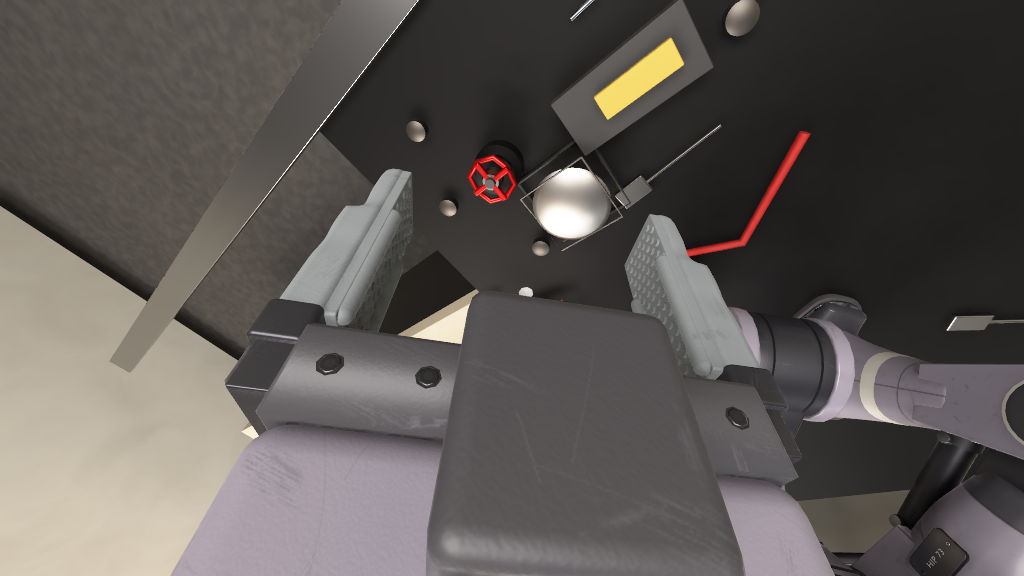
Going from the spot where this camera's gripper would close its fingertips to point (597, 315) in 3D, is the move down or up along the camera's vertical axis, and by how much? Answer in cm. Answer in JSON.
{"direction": "down", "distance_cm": 3.2}

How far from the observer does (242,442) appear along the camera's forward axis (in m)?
2.321

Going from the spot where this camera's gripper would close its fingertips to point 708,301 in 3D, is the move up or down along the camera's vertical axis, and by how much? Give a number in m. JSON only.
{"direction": "down", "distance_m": 0.032}

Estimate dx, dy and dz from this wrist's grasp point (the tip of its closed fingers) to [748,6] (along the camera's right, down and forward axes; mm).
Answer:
(297, -334, 321)

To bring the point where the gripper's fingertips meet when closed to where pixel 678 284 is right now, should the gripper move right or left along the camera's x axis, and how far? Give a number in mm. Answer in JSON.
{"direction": "right", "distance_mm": 47}

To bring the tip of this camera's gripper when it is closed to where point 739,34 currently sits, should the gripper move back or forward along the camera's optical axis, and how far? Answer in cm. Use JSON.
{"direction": "forward", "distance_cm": 34.2}

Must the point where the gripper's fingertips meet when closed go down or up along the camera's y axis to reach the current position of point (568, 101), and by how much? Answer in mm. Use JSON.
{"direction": "up", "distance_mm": 262}

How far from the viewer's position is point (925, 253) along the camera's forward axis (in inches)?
25.61

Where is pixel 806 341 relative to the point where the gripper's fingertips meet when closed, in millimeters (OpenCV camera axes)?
(283, 80, 209)

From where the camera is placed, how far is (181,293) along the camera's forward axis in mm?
1102

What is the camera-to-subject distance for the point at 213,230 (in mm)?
916

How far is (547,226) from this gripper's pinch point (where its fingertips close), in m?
0.531

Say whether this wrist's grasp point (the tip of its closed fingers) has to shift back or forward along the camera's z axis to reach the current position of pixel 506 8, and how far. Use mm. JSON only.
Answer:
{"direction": "forward", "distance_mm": 389}

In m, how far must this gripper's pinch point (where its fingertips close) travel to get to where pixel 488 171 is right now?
0.502

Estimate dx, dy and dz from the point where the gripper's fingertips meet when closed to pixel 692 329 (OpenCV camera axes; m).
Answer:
(0.045, 0.039, -0.050)

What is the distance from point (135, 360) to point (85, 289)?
3.828ft

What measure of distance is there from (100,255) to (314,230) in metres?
1.571

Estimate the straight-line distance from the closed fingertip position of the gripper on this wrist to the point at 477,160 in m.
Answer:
0.501

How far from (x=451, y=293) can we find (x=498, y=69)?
0.631m

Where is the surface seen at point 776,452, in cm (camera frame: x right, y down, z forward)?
(4.9, 3.1, 6.9)
